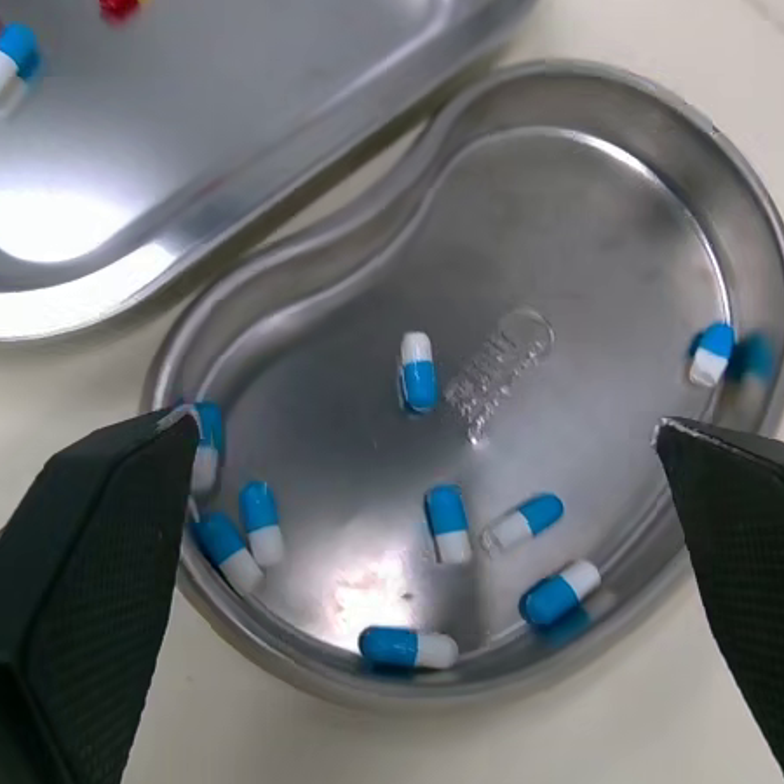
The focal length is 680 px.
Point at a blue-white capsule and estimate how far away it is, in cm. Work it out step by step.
Location: (558, 593)
Opposite edges: (524, 618), (595, 568)
Apparent size = sqrt((595 - 524)**2 + (618 - 568)**2) = 87 px
Physical size ~ 2.1 cm
Distance from the camera = focal length * physical size / apparent size = 680 * 2.1 / 87 = 16.4 cm
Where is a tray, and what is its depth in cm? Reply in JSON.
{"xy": [570, 225], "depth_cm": 19.8}
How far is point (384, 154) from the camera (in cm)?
18.1
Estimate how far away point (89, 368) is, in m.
0.163
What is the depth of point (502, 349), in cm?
18.2
